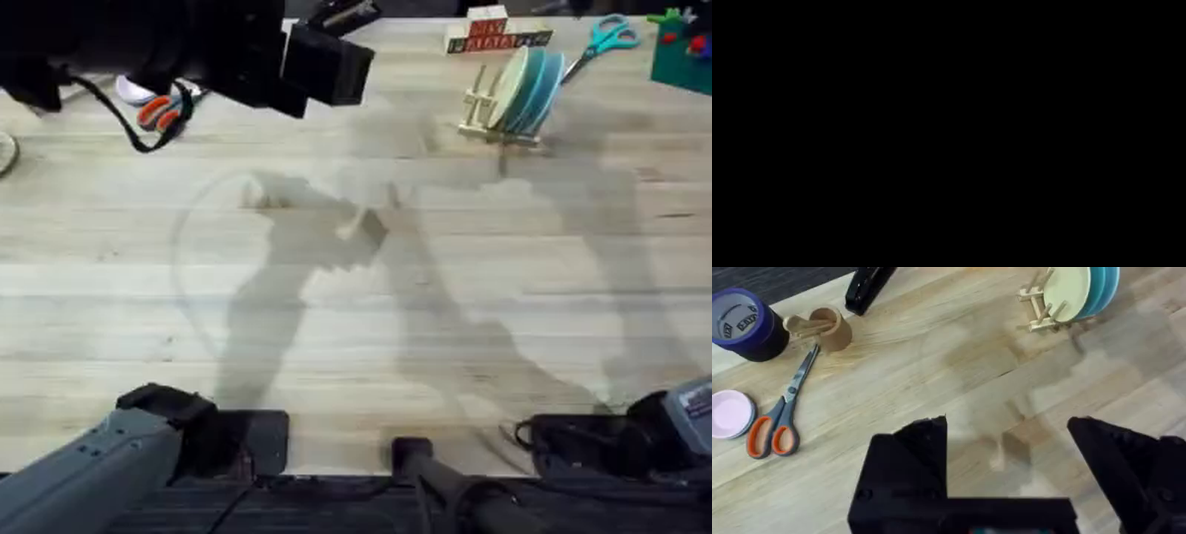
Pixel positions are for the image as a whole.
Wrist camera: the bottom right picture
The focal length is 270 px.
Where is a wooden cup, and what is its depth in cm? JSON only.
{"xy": [828, 333], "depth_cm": 43.0}
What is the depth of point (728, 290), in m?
0.426
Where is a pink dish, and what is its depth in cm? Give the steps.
Pixel: (730, 412)
Endpoints: (734, 390), (734, 437)
Span in the image = 437 - 390 = 47 px
Real span ≈ 7.8 cm
Depth = focal length × real span / span in the image = 270 × 7.8 / 47 = 44.8 cm
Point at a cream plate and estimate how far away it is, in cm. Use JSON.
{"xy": [1066, 293], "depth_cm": 44.8}
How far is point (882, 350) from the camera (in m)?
0.489
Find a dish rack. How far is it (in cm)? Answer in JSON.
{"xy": [1038, 308], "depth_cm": 51.3}
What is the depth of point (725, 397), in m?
0.443
